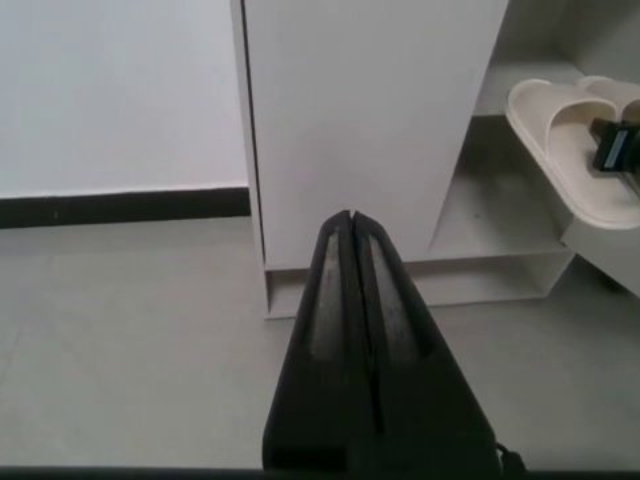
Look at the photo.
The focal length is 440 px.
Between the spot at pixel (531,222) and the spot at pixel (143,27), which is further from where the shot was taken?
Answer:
My answer is the spot at pixel (531,222).
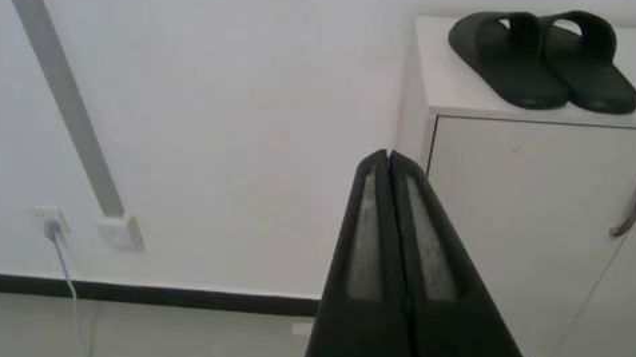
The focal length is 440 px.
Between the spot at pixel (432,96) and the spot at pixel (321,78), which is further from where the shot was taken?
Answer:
My answer is the spot at pixel (321,78).
